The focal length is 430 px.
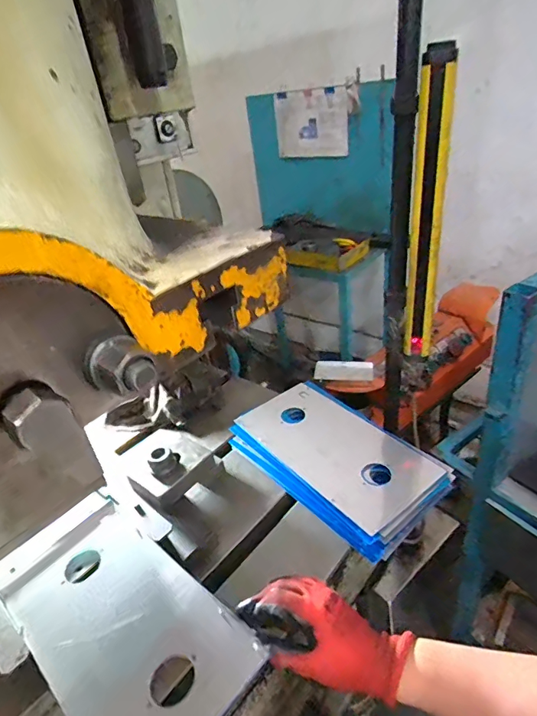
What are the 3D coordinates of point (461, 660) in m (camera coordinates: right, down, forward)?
(0.179, 0.281, 0.404)

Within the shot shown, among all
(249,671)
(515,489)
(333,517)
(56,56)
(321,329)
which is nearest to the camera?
(56,56)

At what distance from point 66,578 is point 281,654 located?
246 millimetres

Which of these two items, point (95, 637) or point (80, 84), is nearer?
point (80, 84)

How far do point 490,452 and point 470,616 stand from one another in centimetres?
63.4

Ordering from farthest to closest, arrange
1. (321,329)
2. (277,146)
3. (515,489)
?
1. (321,329)
2. (277,146)
3. (515,489)

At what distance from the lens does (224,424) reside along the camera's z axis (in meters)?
0.818

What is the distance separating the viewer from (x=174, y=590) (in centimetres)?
44.8

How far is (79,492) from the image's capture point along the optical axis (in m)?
0.486

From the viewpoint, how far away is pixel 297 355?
8.433 feet

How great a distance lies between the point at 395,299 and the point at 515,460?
457 mm

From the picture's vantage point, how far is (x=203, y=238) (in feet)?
1.281

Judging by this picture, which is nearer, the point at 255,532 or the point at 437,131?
the point at 437,131

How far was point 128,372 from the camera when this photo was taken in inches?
10.02

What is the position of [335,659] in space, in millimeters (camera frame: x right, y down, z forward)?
(62, 280, 404)

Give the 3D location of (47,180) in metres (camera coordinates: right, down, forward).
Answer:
(-0.135, -0.108, 0.264)

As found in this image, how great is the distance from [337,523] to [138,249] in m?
0.402

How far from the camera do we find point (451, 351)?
1.076 metres

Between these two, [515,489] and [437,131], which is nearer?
[437,131]

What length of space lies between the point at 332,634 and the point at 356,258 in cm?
125.8

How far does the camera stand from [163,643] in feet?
1.349

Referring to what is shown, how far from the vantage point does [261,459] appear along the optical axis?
655mm

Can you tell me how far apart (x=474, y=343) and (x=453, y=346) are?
74mm
